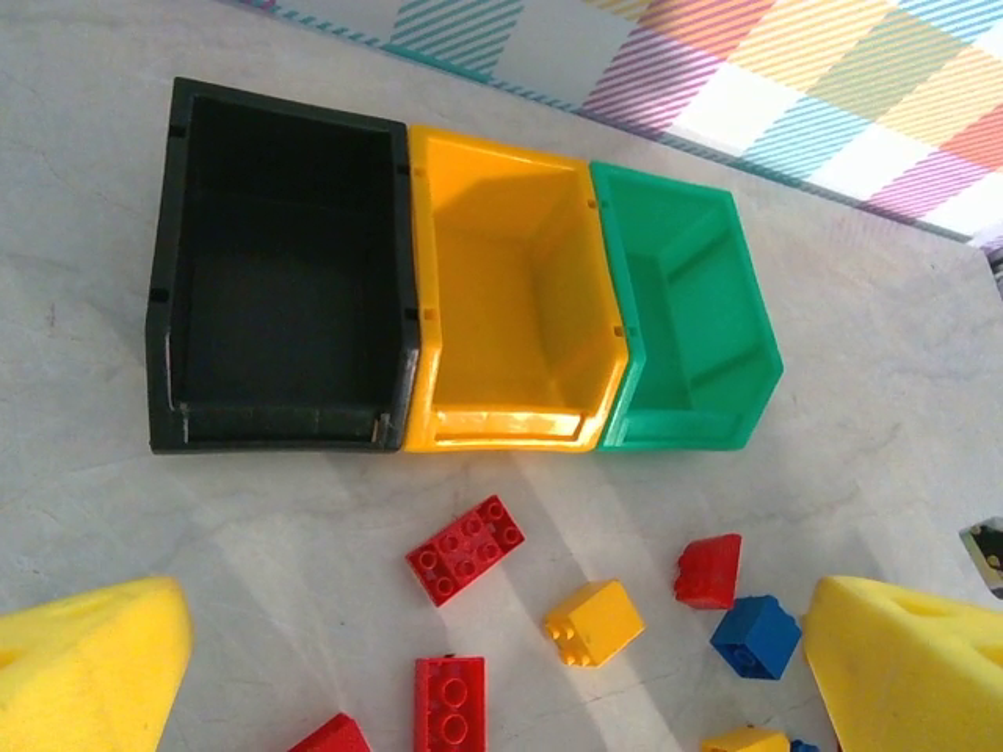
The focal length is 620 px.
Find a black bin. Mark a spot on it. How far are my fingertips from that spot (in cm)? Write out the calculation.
Where the fingertips would meet: at (497, 610), depth ~ 9.3 cm
Black bin: at (276, 268), depth ~ 37.1 cm
Ahead = object depth - fingertip depth = 37.1 - 9.3 = 27.8 cm
Right of the fingertips ~ -13.1 cm
Down from the fingertips ~ -10.1 cm
Distance = sqrt(ahead**2 + right**2 + down**2) = sqrt(27.8**2 + (-13.1)**2 + (-10.1)**2) = 32.3 cm
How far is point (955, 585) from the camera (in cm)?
50.2
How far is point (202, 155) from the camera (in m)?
0.33
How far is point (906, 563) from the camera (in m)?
0.49
